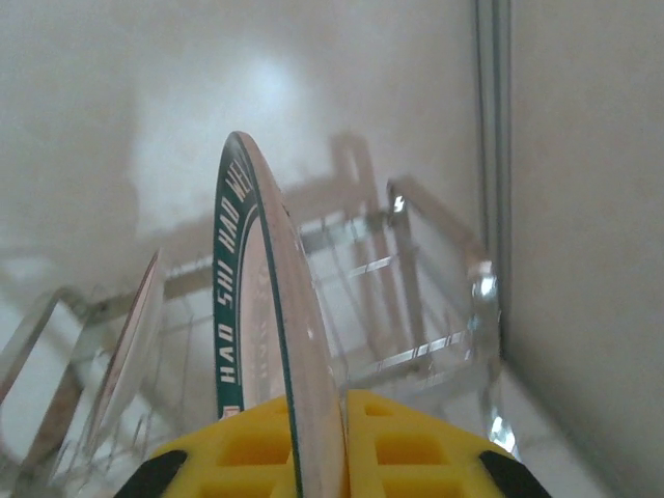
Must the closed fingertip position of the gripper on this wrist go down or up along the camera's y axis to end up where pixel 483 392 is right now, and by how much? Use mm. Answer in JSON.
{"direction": "down", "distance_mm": 90}

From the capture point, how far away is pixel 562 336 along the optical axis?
1.898ft

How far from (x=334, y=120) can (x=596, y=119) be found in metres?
0.28

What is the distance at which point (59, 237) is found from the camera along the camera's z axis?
0.48m

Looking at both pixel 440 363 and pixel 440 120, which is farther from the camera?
pixel 440 120

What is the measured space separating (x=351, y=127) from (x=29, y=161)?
0.36 meters

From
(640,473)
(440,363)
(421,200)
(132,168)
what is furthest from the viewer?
(640,473)

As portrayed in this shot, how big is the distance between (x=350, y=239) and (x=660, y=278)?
1.031 feet

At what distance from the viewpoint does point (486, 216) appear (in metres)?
0.61

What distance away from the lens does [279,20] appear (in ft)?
1.39

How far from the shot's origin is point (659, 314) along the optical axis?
399 mm

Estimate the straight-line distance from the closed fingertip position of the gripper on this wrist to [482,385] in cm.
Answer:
23.2

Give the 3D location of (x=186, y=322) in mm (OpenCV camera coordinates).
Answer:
(-212, 101, 592)

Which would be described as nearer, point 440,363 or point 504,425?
point 440,363

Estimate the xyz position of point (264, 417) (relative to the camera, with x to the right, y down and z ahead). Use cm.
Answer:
(-1.2, 3.1, 7.5)

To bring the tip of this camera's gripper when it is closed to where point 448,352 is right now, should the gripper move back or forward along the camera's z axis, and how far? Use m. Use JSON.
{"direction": "forward", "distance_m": 0.193}

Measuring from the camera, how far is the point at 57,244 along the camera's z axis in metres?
0.48

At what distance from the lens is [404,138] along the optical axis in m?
0.53

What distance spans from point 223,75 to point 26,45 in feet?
0.58

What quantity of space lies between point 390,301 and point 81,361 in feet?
1.44

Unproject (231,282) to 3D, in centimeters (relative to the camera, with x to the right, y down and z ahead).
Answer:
(-4.4, 1.3, 18.2)

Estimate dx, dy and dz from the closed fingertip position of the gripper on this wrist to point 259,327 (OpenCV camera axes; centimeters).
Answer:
(-3.1, -0.4, 8.1)

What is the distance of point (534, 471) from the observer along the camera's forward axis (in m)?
0.54

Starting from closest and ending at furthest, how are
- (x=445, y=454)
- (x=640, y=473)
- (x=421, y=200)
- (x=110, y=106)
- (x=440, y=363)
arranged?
(x=445, y=454)
(x=440, y=363)
(x=421, y=200)
(x=110, y=106)
(x=640, y=473)

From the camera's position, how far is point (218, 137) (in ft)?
1.53

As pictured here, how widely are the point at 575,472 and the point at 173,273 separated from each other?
0.59 metres

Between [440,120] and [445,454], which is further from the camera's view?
[440,120]
